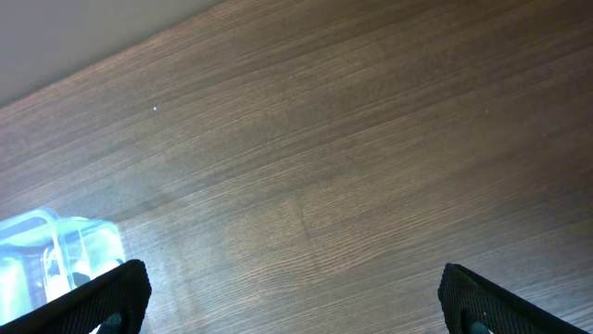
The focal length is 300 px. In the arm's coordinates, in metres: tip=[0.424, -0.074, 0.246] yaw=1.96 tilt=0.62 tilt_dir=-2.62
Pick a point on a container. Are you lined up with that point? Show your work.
Container: pixel (75, 259)
Spot straight below the gripper: (316, 238)
Error right in the picture ≈ -0.305 m
Error up in the picture ≈ -0.029 m
Picture right, in the arm's axes = (cos(yaw), sin(yaw)) = (cos(1.96), sin(1.96)) = (-0.379, 0.925)
Picture up, in the arm's axes = (-sin(yaw), cos(yaw)) = (-0.925, -0.379)
Move = error right × picture right + error up × picture up = -0.305 × (-0.379, 0.925) + (-0.029) × (-0.925, -0.379) = (0.142, -0.271) m
New position = tip + move = (0.424, -0.074) + (0.142, -0.271) = (0.566, -0.345) m
Distance to move = √(0.142² + (-0.271)²) = 0.306 m
Lined up (within 0.02 m)? 0.306 ≥ 0.02, so no
